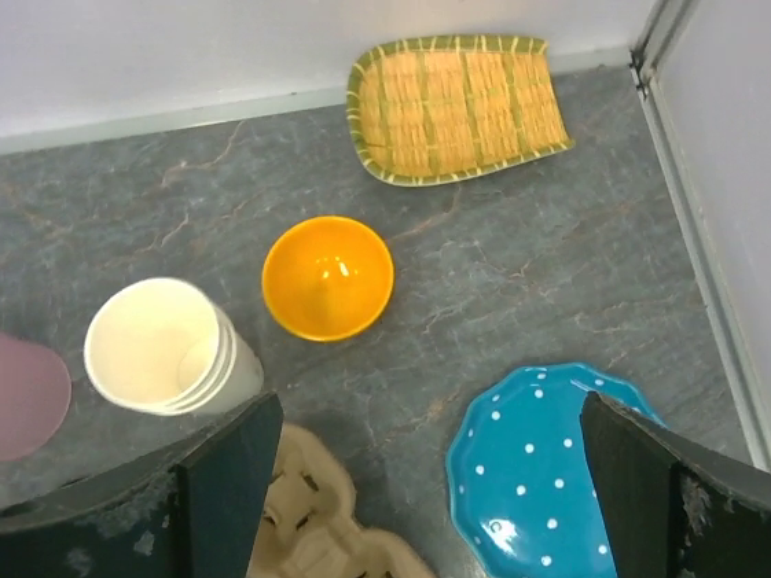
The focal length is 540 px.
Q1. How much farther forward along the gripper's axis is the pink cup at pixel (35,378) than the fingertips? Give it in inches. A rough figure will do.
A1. 7 inches.

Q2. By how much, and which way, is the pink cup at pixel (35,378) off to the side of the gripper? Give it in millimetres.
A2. Left 334 millimetres.

